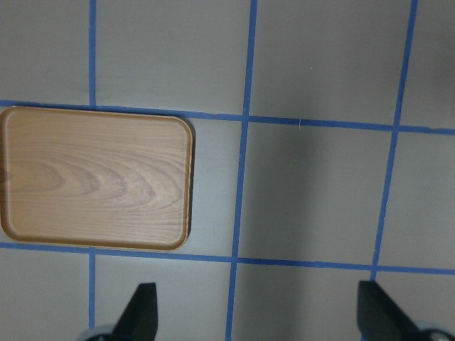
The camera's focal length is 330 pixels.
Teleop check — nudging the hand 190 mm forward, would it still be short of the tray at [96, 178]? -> yes
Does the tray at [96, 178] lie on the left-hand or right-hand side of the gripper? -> left
